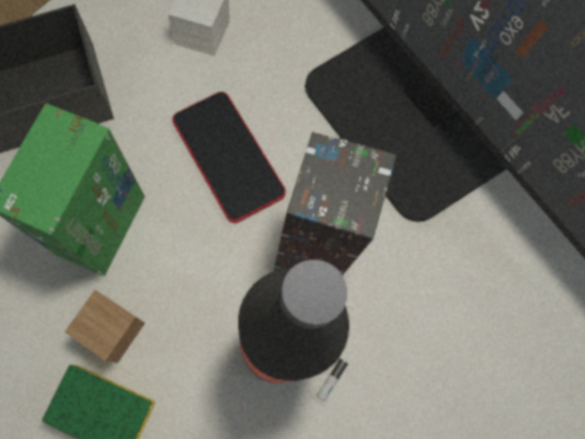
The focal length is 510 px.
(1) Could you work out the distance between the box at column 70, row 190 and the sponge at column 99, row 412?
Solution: 0.219 metres
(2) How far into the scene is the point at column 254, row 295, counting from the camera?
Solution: 0.334 metres
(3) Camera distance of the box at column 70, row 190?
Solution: 0.392 metres
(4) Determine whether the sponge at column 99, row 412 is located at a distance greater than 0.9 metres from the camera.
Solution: nope
